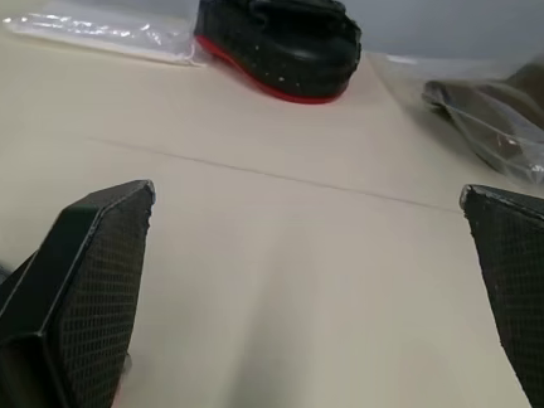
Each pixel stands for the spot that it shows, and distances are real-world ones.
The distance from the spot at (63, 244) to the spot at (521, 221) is 7.0 centimetres.
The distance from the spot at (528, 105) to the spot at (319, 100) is 18.2 centimetres.
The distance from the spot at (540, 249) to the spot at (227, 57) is 46.4 centimetres.
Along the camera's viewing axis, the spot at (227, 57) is 50.5 centimetres out.
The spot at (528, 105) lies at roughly 39.8 centimetres from the camera.
